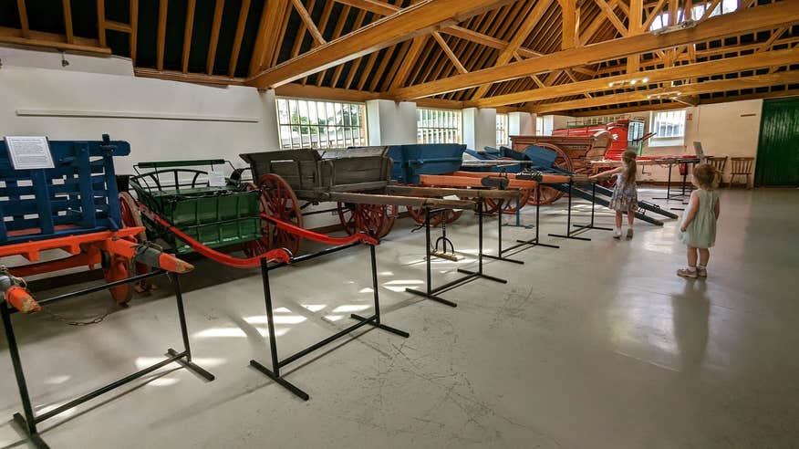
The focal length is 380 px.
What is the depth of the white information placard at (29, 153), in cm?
271.1
